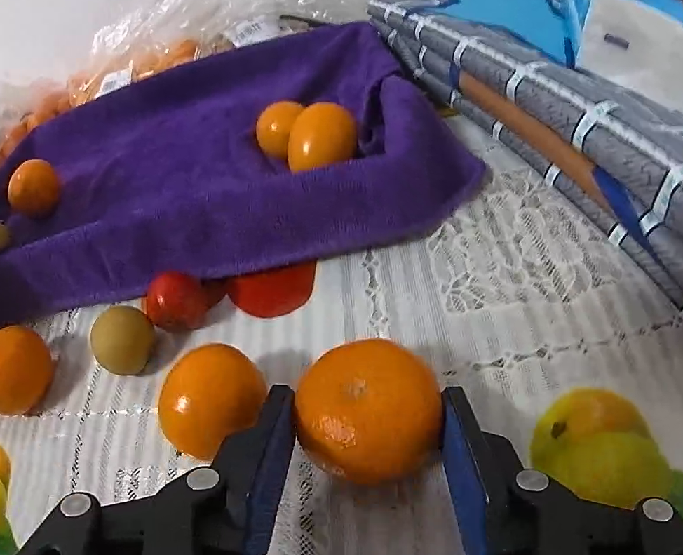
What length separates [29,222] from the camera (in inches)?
10.03

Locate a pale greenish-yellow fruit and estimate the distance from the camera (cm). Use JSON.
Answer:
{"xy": [123, 339], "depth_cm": 14.6}

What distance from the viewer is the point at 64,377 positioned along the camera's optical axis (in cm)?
16.2

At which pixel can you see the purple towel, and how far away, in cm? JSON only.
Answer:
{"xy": [189, 204], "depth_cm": 15.8}

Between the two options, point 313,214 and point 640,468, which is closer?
point 640,468

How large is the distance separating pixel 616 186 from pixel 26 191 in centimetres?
33.4

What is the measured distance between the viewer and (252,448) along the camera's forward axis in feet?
0.29

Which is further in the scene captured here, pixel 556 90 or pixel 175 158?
pixel 175 158

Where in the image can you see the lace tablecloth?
(498, 267)

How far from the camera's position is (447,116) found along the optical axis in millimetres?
234

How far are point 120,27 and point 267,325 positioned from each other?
43.7 centimetres

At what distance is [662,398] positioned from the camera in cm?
10.6

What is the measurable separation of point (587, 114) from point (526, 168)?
0.172 feet

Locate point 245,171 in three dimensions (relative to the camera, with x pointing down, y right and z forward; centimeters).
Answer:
(-5.6, -5.1, 21.9)

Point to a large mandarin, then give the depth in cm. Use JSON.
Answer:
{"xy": [368, 419], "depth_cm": 9.7}

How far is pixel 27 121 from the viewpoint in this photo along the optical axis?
1.230 ft

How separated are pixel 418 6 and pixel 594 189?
0.580 ft

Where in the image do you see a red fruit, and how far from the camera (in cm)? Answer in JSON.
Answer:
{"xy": [175, 300], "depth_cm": 15.4}

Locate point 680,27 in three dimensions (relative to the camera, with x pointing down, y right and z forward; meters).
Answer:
(-0.136, 0.177, 0.146)

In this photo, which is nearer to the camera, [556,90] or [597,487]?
[597,487]

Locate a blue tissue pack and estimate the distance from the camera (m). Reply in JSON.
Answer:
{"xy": [638, 29], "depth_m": 0.161}

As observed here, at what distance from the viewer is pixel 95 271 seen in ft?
0.57

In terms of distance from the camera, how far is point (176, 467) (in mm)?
126
